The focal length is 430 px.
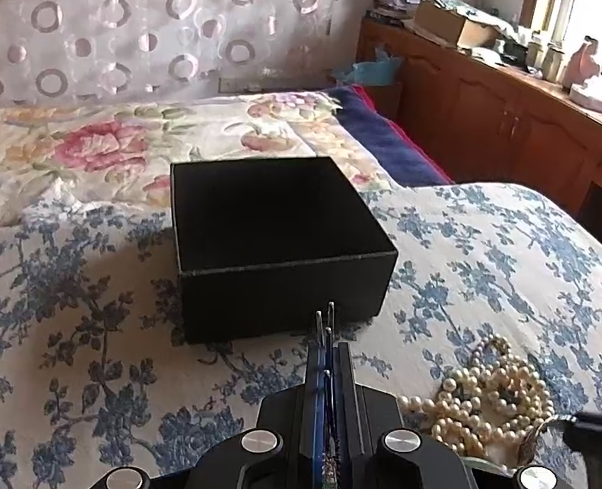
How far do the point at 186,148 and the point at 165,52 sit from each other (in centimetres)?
107.7

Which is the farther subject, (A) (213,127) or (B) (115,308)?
(A) (213,127)

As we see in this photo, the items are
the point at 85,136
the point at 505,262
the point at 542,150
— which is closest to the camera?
the point at 505,262

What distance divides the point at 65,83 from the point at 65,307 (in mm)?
1940

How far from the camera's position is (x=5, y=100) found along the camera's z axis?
1.639 m

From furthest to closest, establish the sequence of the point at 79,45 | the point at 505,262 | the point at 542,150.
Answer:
the point at 79,45
the point at 542,150
the point at 505,262

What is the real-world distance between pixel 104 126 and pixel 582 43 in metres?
1.675

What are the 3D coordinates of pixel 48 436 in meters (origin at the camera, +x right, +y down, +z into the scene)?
(-0.137, 0.102, 0.187)

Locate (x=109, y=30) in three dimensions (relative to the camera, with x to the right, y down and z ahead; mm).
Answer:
(-898, -982, 1688)

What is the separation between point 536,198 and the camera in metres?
0.471

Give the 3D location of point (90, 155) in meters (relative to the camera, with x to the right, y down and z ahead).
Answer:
(-0.553, -0.232, 1.023)

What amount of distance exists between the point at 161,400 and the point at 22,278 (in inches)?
6.12

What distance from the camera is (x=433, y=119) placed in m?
1.800

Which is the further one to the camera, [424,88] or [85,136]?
[424,88]

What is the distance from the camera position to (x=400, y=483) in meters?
0.068

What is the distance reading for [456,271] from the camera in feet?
1.112

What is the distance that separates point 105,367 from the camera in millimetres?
231

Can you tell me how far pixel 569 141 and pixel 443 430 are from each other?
1345 millimetres

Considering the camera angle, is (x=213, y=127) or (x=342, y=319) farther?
(x=213, y=127)

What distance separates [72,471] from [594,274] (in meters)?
0.455

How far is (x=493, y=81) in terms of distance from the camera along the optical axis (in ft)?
4.760

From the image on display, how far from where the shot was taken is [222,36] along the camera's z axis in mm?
1926

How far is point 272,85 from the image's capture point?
7.059 ft
